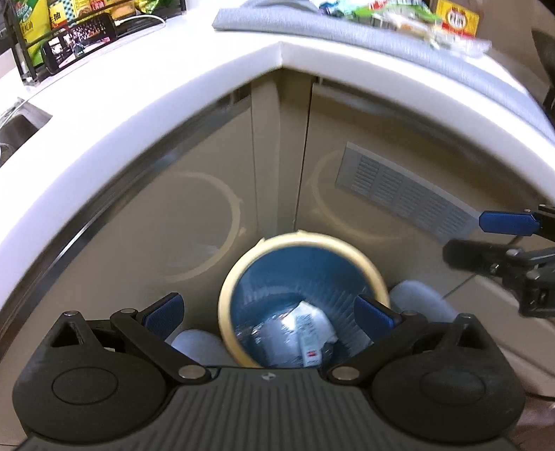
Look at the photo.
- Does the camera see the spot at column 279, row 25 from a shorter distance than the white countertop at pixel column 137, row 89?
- nope
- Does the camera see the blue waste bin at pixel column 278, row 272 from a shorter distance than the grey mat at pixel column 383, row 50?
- nope
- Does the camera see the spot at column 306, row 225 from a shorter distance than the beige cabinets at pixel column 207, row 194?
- nope
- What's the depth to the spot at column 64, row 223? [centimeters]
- about 13.5 cm
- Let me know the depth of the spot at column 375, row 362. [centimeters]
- about 6.3 cm
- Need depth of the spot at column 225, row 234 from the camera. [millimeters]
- about 393 mm
